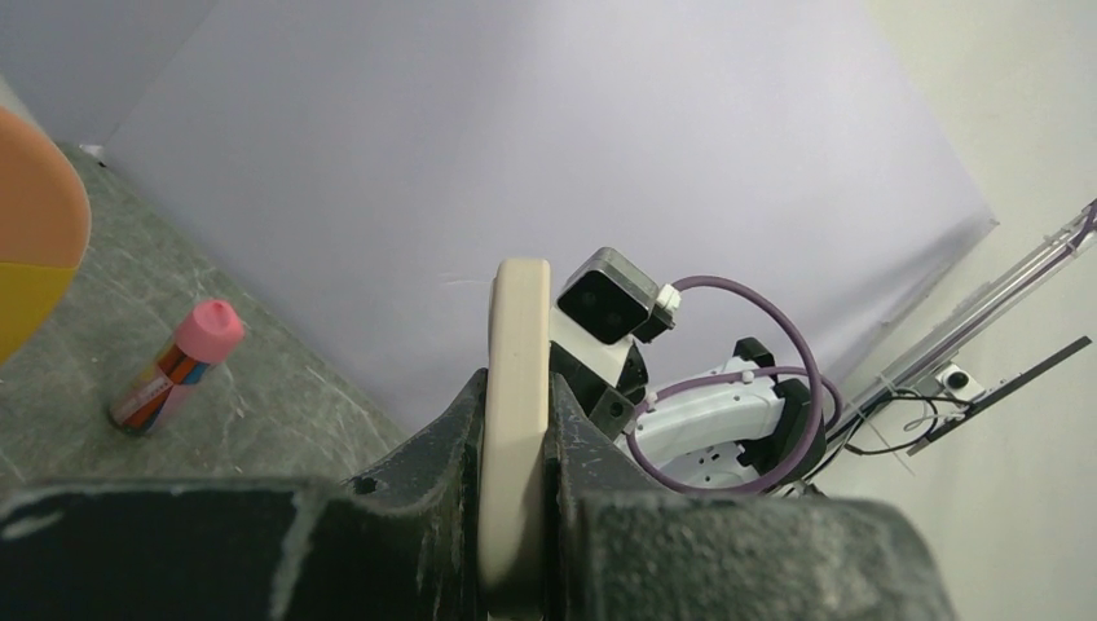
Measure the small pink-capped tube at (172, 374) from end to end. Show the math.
True size ≈ 13.7 cm
Edge pixels: (124, 431), (231, 308)
Apparent size = √((231 - 124)² + (431 - 308)²) = 163 px
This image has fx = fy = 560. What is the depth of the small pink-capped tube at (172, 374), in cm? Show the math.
Distance = focal length · true size / apparent size = 560 · 13.7 / 163 = 47.1 cm
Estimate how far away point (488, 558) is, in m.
0.091
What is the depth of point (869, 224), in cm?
84.2
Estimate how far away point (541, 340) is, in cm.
11.3
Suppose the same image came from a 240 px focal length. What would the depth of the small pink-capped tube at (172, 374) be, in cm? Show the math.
Distance = focal length · true size / apparent size = 240 · 13.7 / 163 = 20.2 cm
